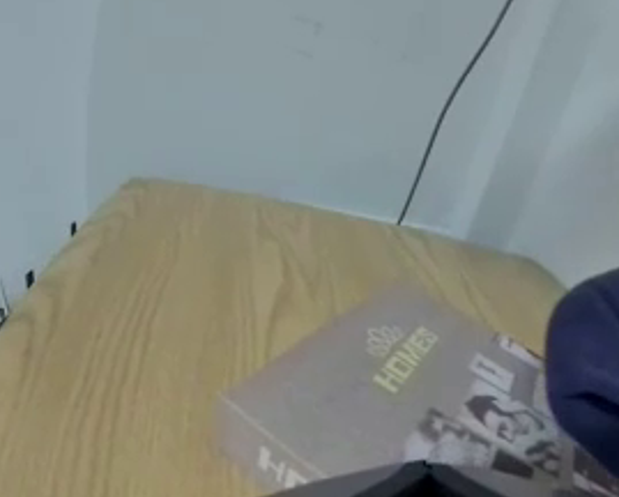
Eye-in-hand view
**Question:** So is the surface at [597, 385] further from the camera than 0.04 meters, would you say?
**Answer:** Yes

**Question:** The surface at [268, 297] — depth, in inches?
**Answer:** Close to 10.8 inches.

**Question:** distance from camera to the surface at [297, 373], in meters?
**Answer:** About 0.158 meters from the camera.

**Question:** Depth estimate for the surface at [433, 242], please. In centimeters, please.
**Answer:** About 46.9 centimeters from the camera.

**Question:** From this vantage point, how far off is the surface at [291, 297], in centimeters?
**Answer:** I'd estimate 28.2 centimeters.

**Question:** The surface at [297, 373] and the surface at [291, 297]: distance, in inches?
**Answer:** It's about 4.9 inches.

